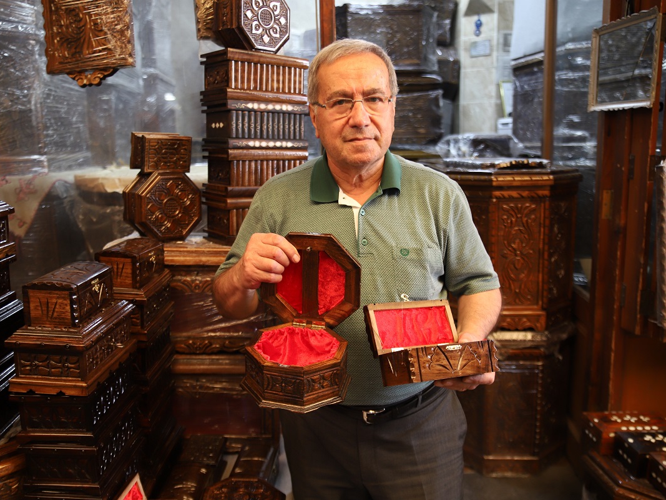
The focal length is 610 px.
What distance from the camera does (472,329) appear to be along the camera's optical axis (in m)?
1.85

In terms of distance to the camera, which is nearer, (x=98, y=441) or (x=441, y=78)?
(x=98, y=441)

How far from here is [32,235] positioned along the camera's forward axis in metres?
3.47

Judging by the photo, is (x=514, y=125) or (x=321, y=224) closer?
(x=321, y=224)

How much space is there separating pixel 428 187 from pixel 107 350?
118 centimetres

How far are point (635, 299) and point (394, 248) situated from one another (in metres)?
1.38

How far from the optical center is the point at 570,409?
356 cm

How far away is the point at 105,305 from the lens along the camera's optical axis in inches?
81.4

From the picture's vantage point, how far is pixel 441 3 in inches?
166

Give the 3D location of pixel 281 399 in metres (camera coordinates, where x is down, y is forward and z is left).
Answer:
(0.39, 1.59, 0.13)

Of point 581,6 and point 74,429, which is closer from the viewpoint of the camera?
point 74,429

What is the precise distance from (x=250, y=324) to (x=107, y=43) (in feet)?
5.08

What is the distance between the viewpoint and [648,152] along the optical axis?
8.26ft

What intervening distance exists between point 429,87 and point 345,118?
2.51 metres

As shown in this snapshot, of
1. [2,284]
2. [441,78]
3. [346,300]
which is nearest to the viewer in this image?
[346,300]

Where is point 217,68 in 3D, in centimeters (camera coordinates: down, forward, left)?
(-90, 299, 57)

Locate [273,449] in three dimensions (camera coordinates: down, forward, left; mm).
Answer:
(985, 3001, 294)

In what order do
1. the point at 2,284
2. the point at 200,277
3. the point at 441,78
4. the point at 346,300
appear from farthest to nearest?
the point at 441,78
the point at 200,277
the point at 2,284
the point at 346,300

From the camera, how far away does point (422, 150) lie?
4.09 meters

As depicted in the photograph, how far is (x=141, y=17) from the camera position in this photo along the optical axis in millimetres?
4012

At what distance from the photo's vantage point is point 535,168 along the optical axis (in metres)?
3.22

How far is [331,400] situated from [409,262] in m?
0.50

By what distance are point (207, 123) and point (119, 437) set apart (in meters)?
1.68
